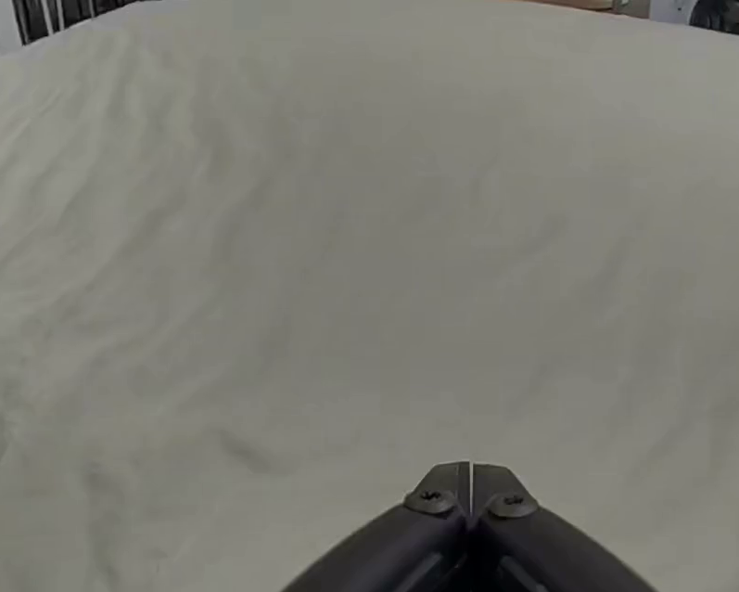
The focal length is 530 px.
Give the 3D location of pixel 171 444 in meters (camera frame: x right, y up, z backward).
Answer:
(-0.088, -0.065, -0.219)

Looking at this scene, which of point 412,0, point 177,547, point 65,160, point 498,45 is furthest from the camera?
point 412,0

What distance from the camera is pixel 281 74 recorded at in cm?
53.4

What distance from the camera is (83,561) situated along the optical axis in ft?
0.59

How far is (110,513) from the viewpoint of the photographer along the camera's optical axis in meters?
0.20

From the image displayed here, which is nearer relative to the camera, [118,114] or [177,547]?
[177,547]

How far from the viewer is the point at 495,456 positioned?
20.0 cm

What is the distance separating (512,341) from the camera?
0.24 meters

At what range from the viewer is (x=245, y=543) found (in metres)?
0.18

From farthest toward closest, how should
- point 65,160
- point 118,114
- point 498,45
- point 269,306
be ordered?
point 498,45 → point 118,114 → point 65,160 → point 269,306

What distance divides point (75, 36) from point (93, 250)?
74.5 cm

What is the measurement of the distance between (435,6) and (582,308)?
71.8cm

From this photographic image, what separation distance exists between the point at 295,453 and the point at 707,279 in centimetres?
23.1

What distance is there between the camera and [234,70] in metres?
0.56

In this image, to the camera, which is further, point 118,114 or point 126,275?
point 118,114

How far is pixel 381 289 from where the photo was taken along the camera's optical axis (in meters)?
0.28

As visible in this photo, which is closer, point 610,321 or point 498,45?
point 610,321

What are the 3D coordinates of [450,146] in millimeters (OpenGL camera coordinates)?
(60, 114, -386)

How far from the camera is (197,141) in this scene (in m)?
0.43

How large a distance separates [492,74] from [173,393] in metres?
0.43

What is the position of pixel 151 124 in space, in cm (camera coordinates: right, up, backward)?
(-21.2, 15.4, -46.2)

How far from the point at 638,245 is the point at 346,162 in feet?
0.69

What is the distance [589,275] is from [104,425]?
0.26 metres
